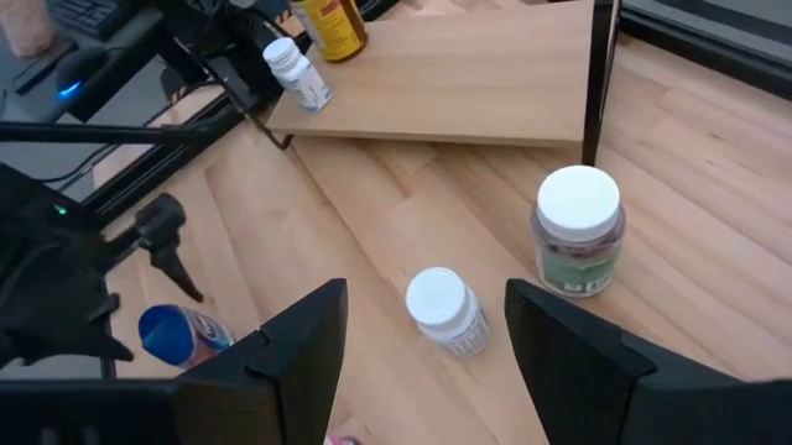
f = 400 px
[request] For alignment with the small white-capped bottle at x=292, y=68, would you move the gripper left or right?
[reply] Left.
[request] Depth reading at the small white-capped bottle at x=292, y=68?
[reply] 18.4in.
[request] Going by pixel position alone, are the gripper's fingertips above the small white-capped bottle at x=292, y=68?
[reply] No.
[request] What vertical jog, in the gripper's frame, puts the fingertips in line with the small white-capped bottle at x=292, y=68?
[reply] Up 2.4in.
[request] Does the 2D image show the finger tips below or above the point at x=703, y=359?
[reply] Above.
